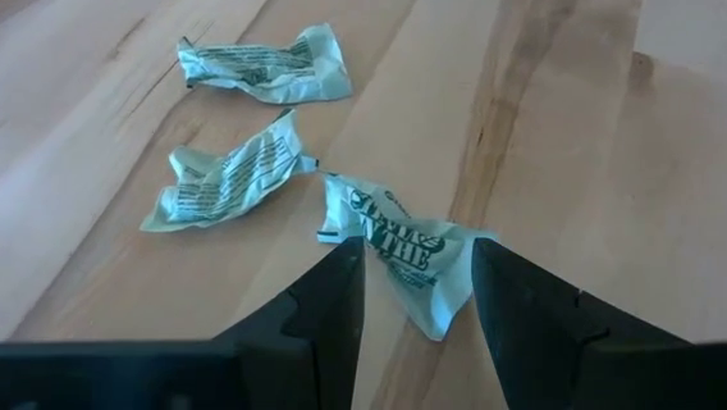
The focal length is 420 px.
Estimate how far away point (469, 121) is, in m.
0.144
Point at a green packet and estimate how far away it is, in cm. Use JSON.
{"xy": [292, 74], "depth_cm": 14.5}
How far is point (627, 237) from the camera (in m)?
0.127
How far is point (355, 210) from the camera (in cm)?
11.5
